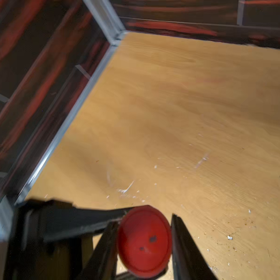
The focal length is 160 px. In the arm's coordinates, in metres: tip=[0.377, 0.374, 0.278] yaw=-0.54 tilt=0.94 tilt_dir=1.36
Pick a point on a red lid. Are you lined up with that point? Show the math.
Red lid: pixel (143, 244)
Where the gripper would land if it went straight down: (140, 227)
Gap right in the picture ≈ 0.005 m
Gap up in the picture ≈ -0.008 m
Picture right, in the arm's axes = (cos(yaw), sin(yaw)) = (cos(-0.54), sin(-0.54)) = (0.858, -0.514)
Picture up, in the arm's axes = (-sin(yaw), cos(yaw)) = (0.514, 0.858)
Move = gap right × picture right + gap up × picture up = 0.005 × (0.858, -0.514) + (-0.008) × (0.514, 0.858) = (0.000, -0.009) m
New position = tip + move = (0.377, 0.374) + (0.000, -0.009) = (0.377, 0.365) m
Length of the move = √(0.000² + (-0.009)²) = 0.009 m
Lined up (within 0.02 m)? 0.009 < 0.02, so yes
